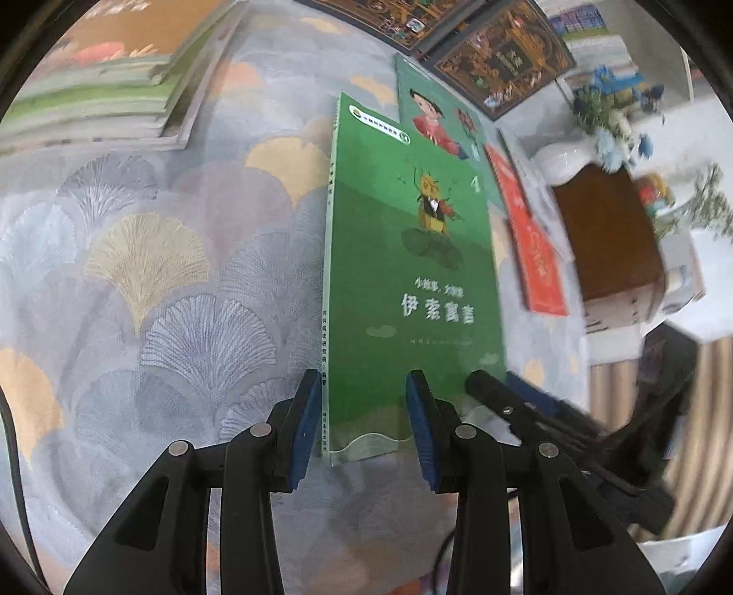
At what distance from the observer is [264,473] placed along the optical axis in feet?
0.205

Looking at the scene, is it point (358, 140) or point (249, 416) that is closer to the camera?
point (249, 416)

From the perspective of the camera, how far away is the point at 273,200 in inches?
5.00

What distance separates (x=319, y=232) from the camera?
13.9cm

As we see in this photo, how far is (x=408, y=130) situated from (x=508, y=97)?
1.157ft

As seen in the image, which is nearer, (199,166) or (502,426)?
(199,166)

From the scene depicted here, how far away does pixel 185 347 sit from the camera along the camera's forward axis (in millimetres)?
93

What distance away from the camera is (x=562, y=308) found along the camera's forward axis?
33.2 cm

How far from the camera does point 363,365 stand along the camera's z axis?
0.445ft

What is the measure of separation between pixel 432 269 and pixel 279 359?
11.3 centimetres

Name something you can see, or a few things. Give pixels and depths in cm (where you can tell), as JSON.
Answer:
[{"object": "green book", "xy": [412, 274], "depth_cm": 16.7}, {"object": "brown cabinet", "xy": [604, 233]}]

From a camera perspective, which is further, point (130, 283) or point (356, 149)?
point (356, 149)

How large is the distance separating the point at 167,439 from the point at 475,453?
0.108 m

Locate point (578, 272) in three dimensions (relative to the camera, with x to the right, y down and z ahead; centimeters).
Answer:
(50.1, -7.5, 51.7)

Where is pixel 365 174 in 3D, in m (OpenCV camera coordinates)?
(0.001, -0.080, 0.161)

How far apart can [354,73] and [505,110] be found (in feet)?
1.205

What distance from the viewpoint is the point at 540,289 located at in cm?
28.5

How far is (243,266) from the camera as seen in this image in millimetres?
113
